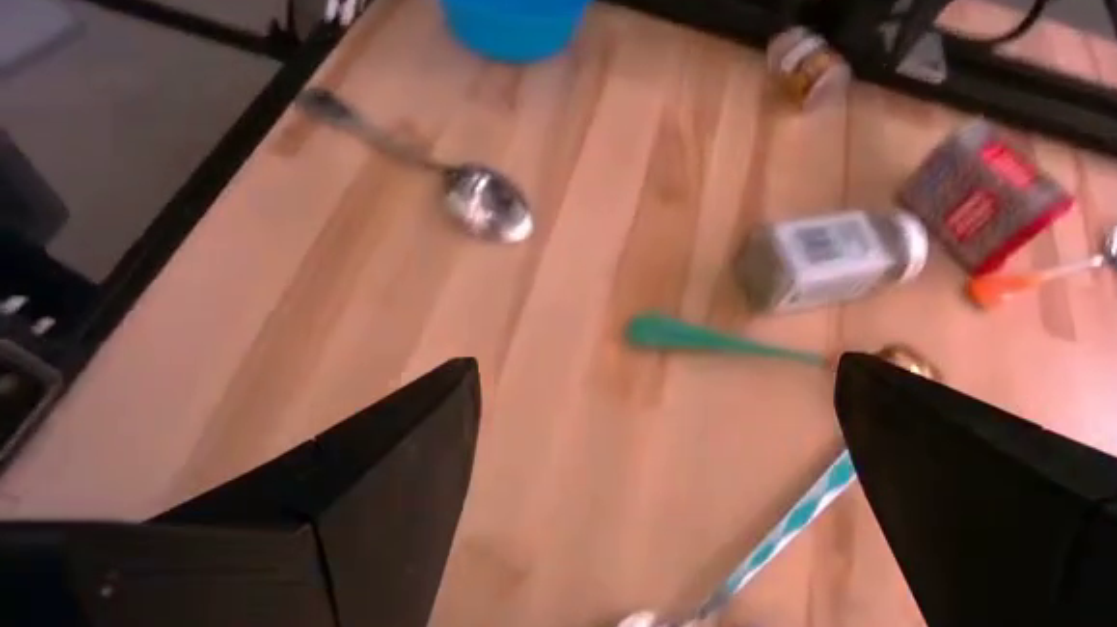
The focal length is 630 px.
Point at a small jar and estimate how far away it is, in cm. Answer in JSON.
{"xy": [807, 66], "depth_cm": 46.4}
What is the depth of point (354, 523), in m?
0.064
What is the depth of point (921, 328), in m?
0.397
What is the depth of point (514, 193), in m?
0.387
